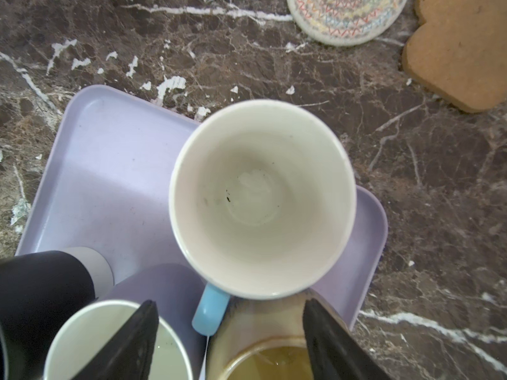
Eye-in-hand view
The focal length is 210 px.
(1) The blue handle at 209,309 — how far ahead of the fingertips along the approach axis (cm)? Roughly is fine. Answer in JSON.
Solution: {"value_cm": 1}
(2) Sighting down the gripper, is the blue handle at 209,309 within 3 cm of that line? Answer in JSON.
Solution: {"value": true}
